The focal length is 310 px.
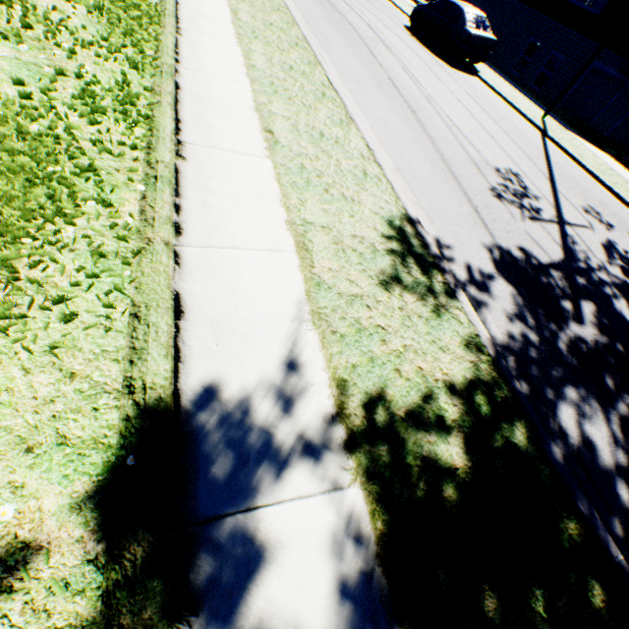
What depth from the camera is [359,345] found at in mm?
2902

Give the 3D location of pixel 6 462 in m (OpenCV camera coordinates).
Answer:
(-1.72, 0.83, 1.76)

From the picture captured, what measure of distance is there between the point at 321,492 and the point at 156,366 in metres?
1.43

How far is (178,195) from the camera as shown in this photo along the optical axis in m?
3.31

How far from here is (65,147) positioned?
3316 mm

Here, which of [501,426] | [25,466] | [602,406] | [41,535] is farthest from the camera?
[602,406]

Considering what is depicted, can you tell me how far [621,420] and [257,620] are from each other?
4352 millimetres

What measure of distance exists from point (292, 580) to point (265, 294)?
2060 mm

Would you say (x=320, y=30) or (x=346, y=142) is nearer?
(x=346, y=142)

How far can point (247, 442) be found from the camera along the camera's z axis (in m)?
2.12

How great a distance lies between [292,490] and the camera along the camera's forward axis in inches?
80.4

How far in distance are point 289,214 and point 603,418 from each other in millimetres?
4281

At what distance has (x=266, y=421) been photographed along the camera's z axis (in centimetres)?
225

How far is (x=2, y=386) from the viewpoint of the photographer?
6.40ft

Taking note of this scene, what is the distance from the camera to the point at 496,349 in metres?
3.49

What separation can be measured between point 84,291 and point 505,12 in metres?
28.4

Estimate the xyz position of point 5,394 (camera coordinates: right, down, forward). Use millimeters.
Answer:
(-1901, 493, 1935)

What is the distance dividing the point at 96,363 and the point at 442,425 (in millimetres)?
2735

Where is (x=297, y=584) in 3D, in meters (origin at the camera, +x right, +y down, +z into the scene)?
(-0.10, 1.52, 1.78)

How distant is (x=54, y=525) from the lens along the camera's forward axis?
168cm

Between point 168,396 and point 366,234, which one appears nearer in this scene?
point 168,396

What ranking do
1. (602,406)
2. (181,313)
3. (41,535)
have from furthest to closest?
1. (602,406)
2. (181,313)
3. (41,535)
